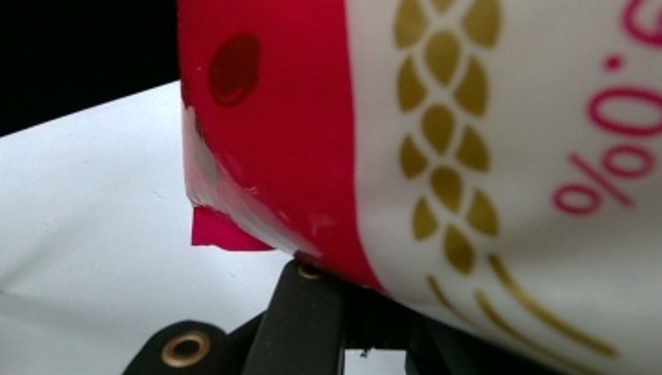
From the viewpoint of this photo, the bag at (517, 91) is 4.7 centimeters away.
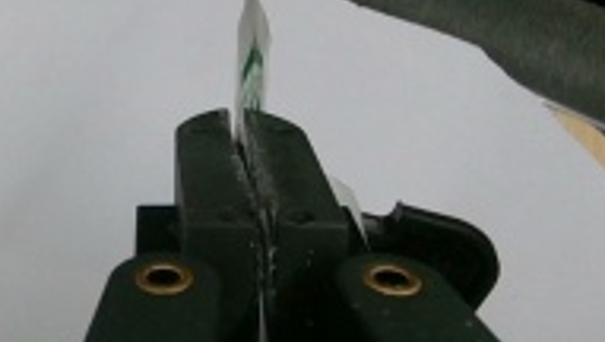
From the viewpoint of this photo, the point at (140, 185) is 34.3 centimeters away.
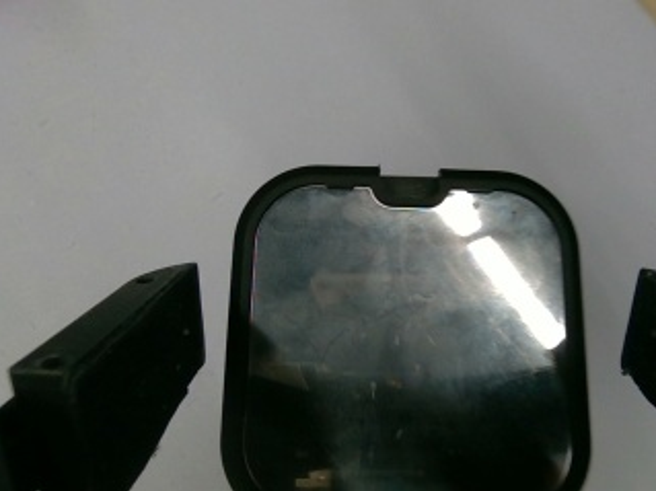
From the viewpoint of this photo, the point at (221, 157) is 19.6 centimeters away.
